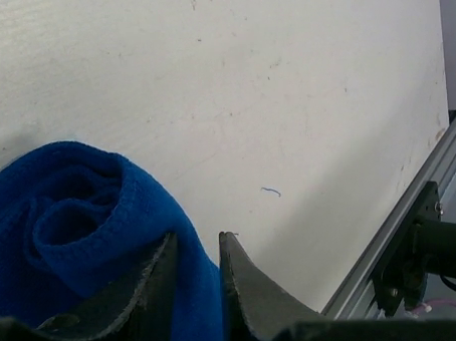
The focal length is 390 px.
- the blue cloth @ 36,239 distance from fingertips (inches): 2
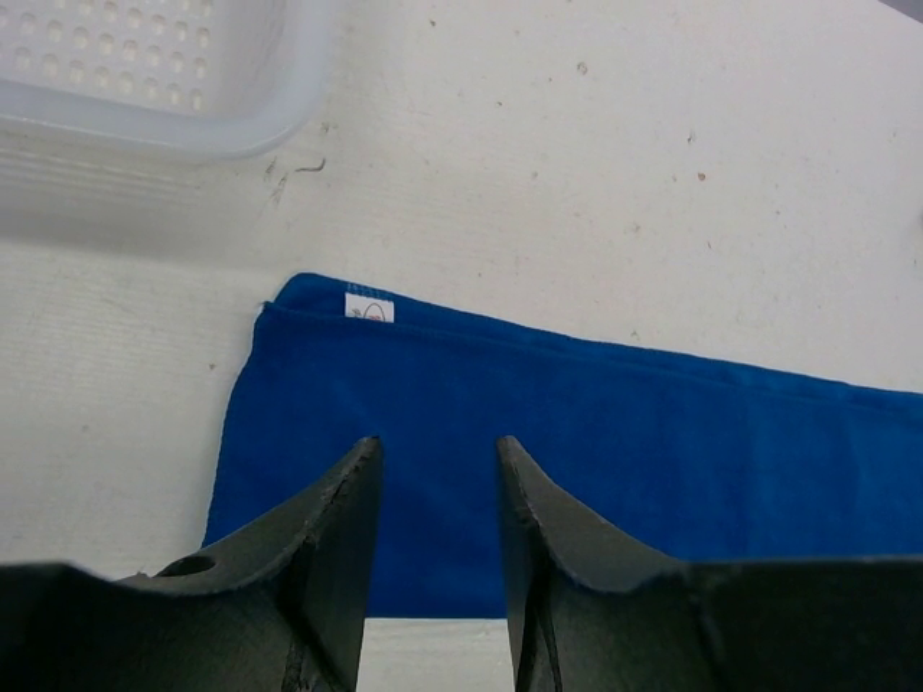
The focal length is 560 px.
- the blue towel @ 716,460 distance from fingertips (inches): 10
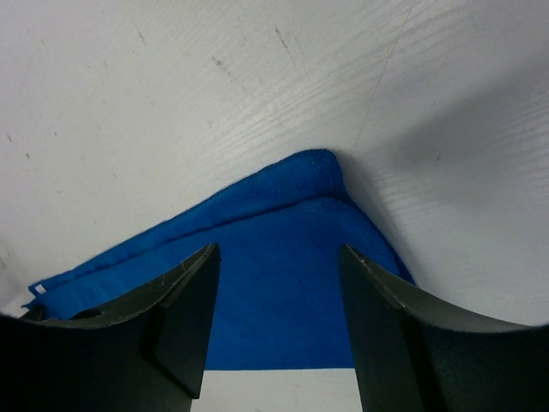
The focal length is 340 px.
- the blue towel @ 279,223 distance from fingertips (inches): 3
